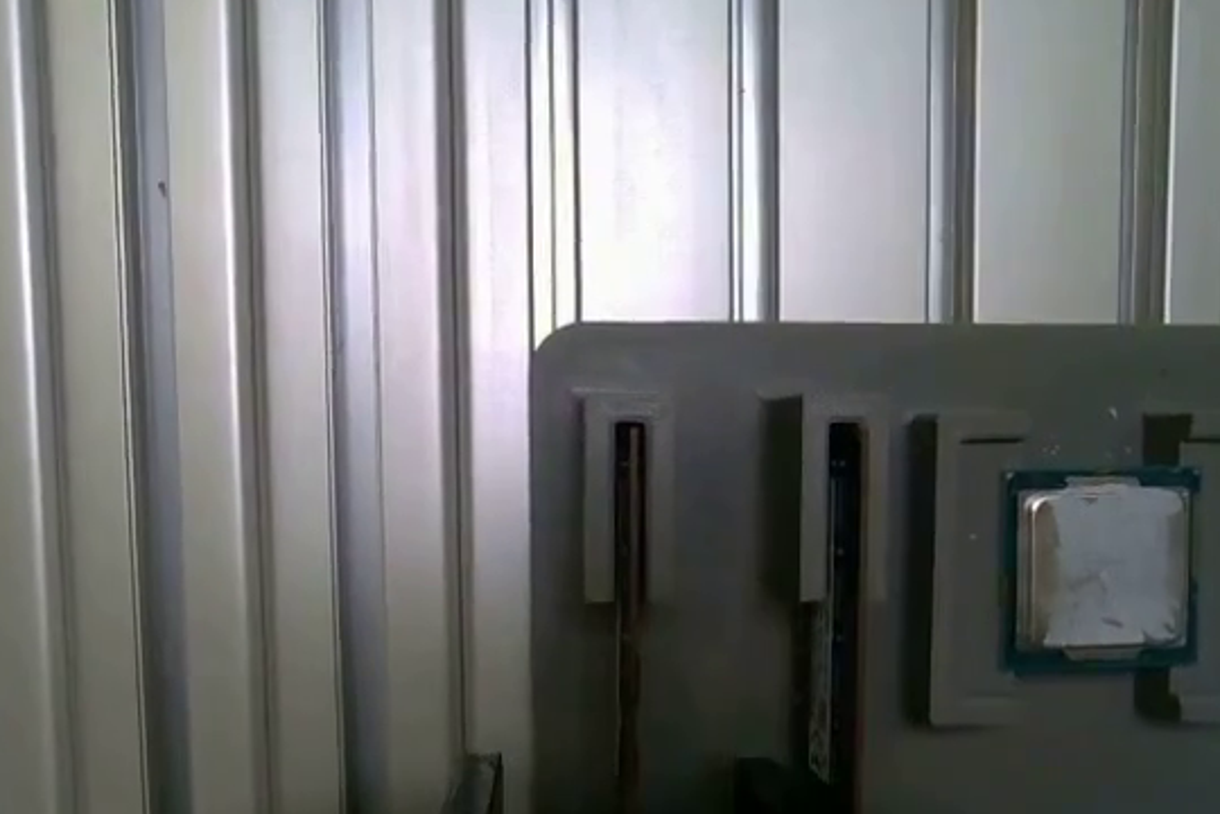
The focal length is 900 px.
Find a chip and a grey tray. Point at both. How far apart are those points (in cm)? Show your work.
Chip: at (1099, 568), depth ≈ 16.0 cm
Grey tray: at (737, 380), depth ≈ 16.6 cm
Difference in the image plane ≈ 7.3 cm
Depth difference = 16.6 - 16.0 = 0.6 cm
Distance = √(difference in the image plane² + depth difference²) = √(7.3² + 0.6²) = 7.3 cm
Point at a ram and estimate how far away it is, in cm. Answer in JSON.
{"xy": [629, 546], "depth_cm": 15.2}
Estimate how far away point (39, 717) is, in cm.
17.7
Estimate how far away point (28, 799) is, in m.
0.178
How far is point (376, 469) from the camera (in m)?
0.176
